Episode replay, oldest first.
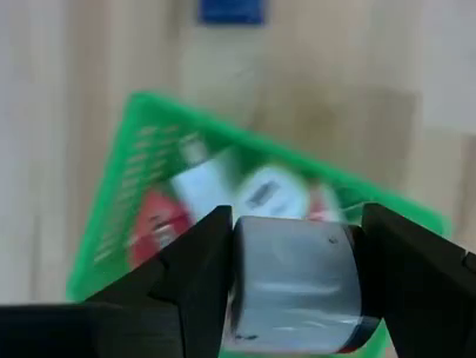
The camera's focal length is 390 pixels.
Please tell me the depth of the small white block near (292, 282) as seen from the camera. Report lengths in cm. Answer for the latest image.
8.7 cm

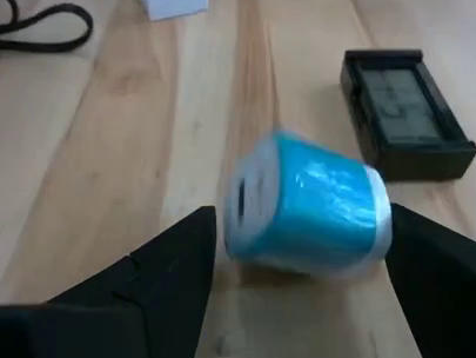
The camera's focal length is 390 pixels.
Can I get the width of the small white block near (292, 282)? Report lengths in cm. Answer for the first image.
2.8 cm

